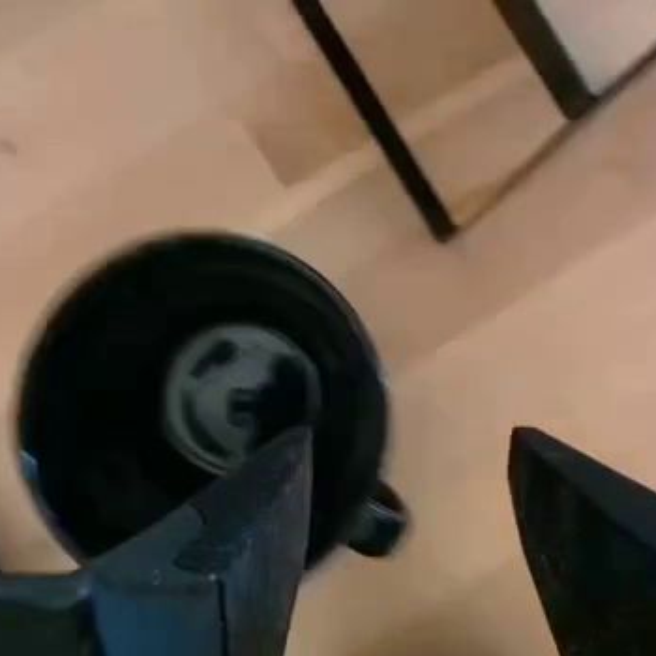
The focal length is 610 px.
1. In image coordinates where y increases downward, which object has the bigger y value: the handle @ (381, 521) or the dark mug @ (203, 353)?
The handle
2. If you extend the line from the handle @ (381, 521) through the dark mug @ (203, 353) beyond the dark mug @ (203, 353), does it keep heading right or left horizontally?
Left
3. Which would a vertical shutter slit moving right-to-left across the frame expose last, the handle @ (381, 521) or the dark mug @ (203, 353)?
The dark mug
